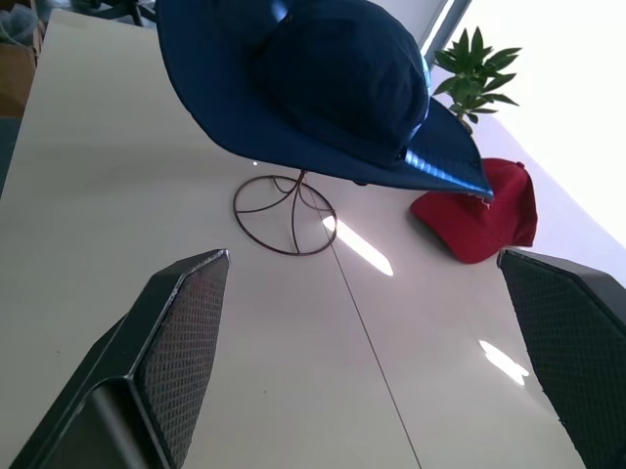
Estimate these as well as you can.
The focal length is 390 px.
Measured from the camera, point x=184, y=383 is 7.2 centimetres away.
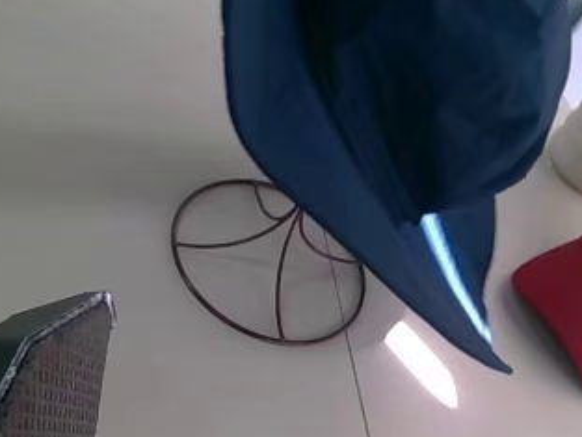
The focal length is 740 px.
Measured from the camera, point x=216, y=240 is 54.1 centimetres away.
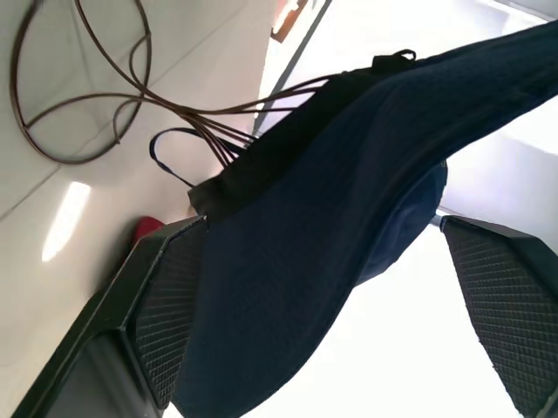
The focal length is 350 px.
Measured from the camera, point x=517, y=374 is 7.3 centimetres away.
